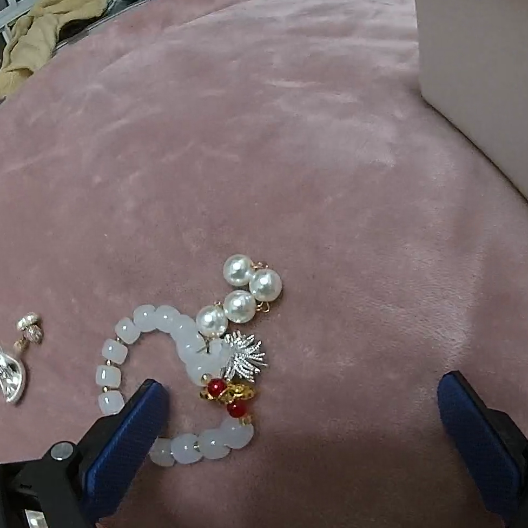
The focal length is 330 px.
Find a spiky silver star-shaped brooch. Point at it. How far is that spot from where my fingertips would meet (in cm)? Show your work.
Where the fingertips would meet: pixel (304, 376), depth ≈ 12.9 cm
Spiky silver star-shaped brooch: pixel (246, 355), depth ≈ 10.3 cm
Forward = object depth - fingertip depth = 10.3 - 12.9 = -2.6 cm
Right of the fingertips ≈ -1.9 cm
Down from the fingertips ≈ -1.4 cm
Distance = √(forward² + right² + down²) = √((-2.6)² + (-1.9)² + (-1.4)²) = 3.5 cm
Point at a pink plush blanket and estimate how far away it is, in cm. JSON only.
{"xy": [207, 127], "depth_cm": 17.3}
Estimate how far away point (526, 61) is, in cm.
7.9
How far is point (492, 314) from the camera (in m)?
0.094
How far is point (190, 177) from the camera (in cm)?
15.0
